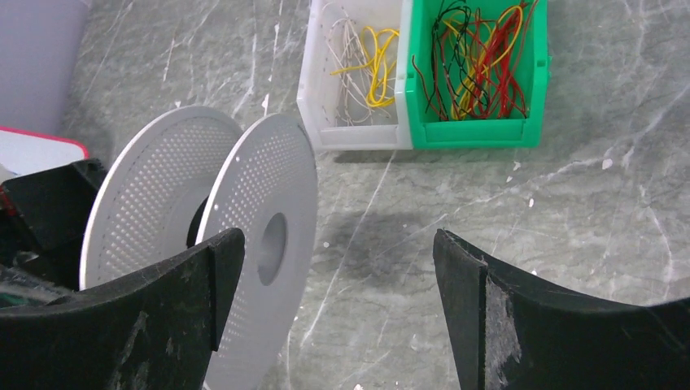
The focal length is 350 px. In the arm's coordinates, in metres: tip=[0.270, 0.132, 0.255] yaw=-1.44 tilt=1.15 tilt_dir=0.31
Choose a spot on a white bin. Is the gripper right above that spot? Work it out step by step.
White bin: pixel (329, 133)
Where the gripper would land: (436, 265)
Error right in the picture ≈ -0.104 m
Error up in the picture ≈ 0.147 m
Picture right, in the arm's axes = (cos(yaw), sin(yaw)) = (cos(-1.44), sin(-1.44)) = (0.130, -0.991)
Picture up, in the arm's axes = (-sin(yaw), cos(yaw)) = (0.991, 0.130)
Move = error right · picture right + error up · picture up = -0.104 · (0.130, -0.991) + 0.147 · (0.991, 0.130) = (0.132, 0.122) m
New position = tip + move = (0.270, 0.132) + (0.132, 0.122) = (0.402, 0.254) m
Length of the move = √(0.132² + 0.122²) = 0.180 m
Lined up (within 0.02 m)? 0.180 ≥ 0.02, so no
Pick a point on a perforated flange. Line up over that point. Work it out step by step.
Perforated flange: pixel (161, 176)
Where the gripper would land: (436, 265)
Error right in the picture ≈ -0.122 m
Error up in the picture ≈ 0.044 m
Picture right, in the arm's axes = (cos(yaw), sin(yaw)) = (cos(-1.44), sin(-1.44)) = (0.130, -0.991)
Picture up, in the arm's axes = (-sin(yaw), cos(yaw)) = (0.991, 0.130)
Move = error right · picture right + error up · picture up = -0.122 · (0.130, -0.991) + 0.044 · (0.991, 0.130) = (0.028, 0.127) m
New position = tip + move = (0.270, 0.132) + (0.028, 0.127) = (0.298, 0.259) m
Length of the move = √(0.028² + 0.127²) = 0.130 m
Lined up already (within 0.02 m)? 0.130 ≥ 0.02, so no
